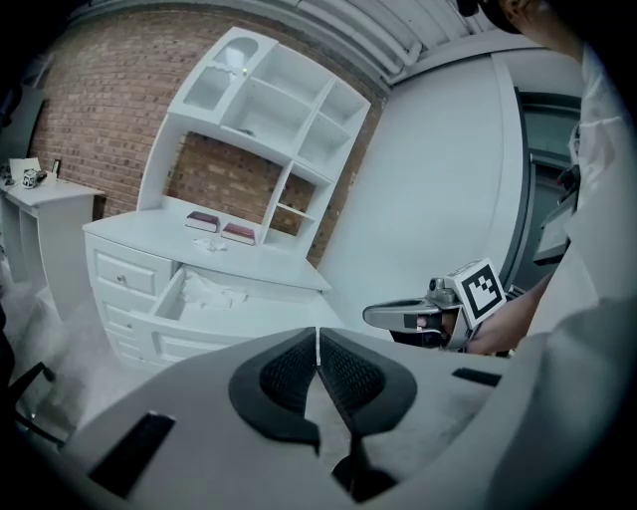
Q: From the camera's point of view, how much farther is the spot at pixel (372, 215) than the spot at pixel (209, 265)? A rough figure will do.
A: 23 in.
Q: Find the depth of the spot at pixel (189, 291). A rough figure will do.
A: 15 in.
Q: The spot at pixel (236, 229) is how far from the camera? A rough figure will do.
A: 31 in.
